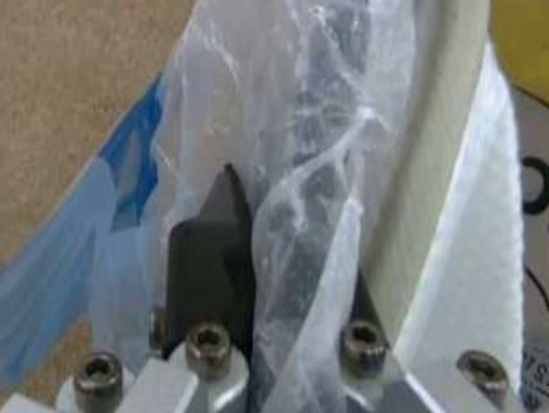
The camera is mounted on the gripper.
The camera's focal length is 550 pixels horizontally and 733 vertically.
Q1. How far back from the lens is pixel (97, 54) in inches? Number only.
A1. 17.4

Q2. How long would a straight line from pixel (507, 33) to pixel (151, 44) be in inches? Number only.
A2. 13.2

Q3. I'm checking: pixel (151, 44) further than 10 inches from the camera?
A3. Yep

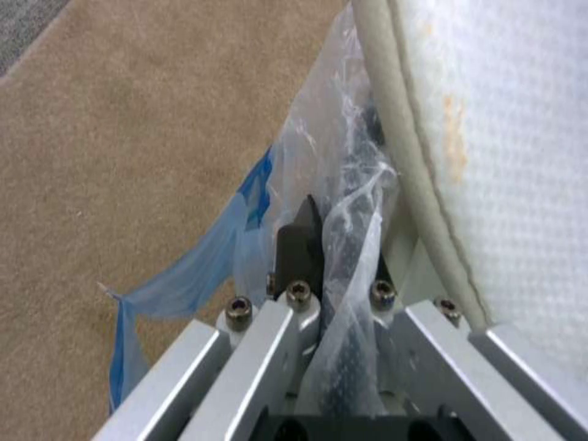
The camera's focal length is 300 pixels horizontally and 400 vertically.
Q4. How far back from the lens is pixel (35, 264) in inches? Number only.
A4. 13.4

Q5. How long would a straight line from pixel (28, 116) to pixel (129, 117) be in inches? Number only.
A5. 4.7

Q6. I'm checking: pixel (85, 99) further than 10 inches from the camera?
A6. Yep

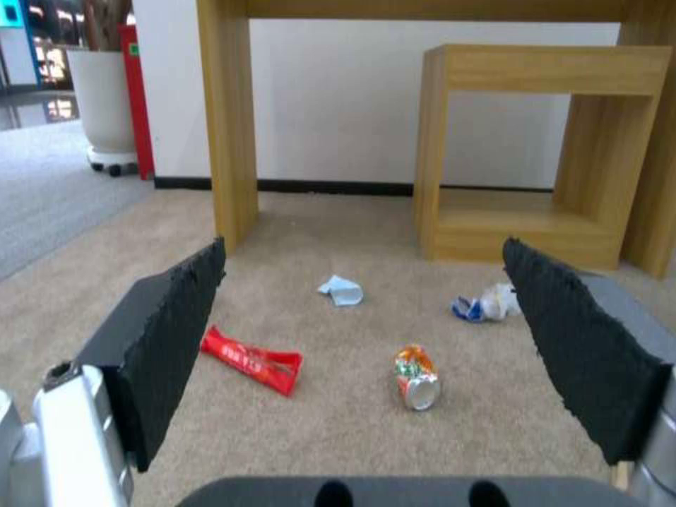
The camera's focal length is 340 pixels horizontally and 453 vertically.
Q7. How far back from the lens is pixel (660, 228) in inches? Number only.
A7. 38.4

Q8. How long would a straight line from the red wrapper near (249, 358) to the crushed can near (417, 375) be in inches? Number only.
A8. 12.4

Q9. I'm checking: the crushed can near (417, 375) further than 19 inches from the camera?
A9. Yep

